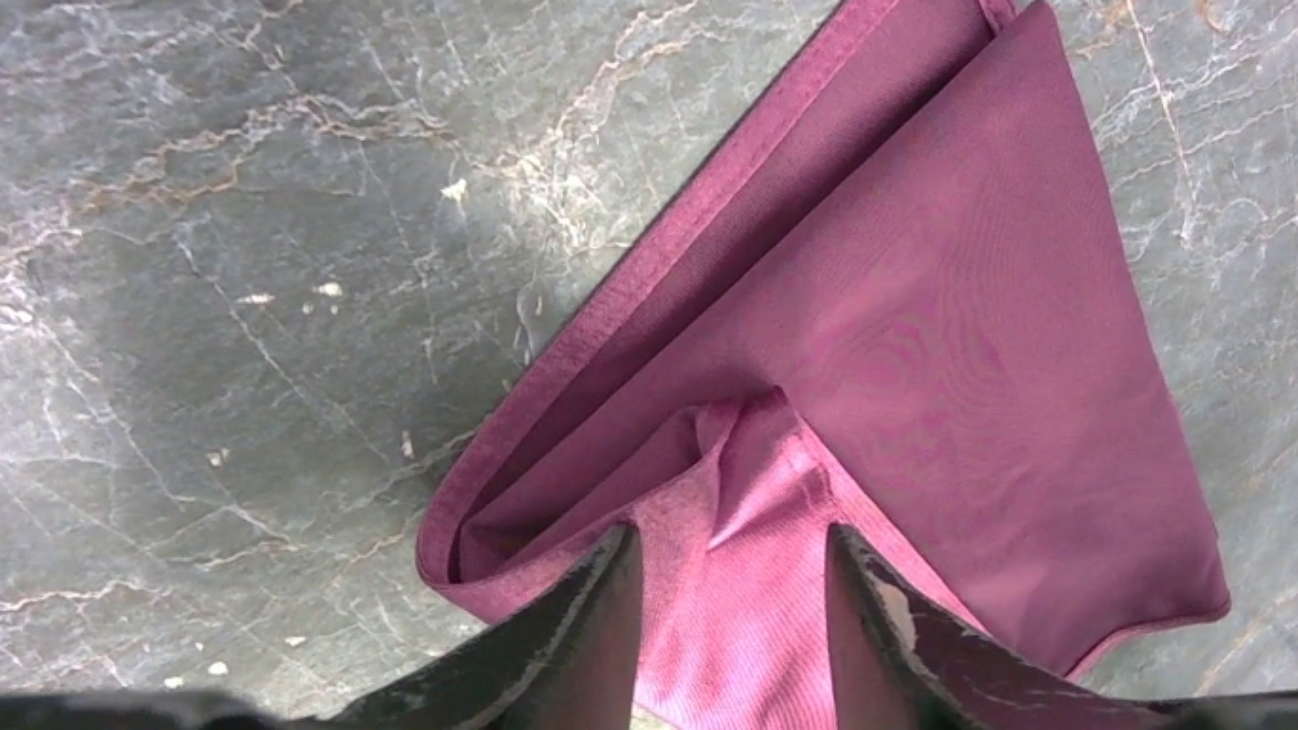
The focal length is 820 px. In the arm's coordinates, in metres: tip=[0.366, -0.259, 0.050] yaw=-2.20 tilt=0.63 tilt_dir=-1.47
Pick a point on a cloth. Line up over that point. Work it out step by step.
Cloth: pixel (853, 353)
Spot straight below the gripper: (677, 484)
Gap right in the picture ≈ 0.050 m
Gap up in the picture ≈ 0.014 m
Picture right, in the arm's axes = (cos(yaw), sin(yaw)) = (cos(-2.20), sin(-2.20)) = (-0.589, -0.808)
Picture up, in the arm's axes = (-sin(yaw), cos(yaw)) = (0.808, -0.589)
Move = gap right * picture right + gap up * picture up = 0.050 * (-0.589, -0.808) + 0.014 * (0.808, -0.589) = (-0.018, -0.049) m
New position = tip + move = (0.366, -0.259) + (-0.018, -0.049) = (0.348, -0.308) m
Distance to move = sqrt((-0.018)^2 + (-0.049)^2) = 0.052 m
Lined up before moving (within 0.02 m)? 0.052 >= 0.02, so no
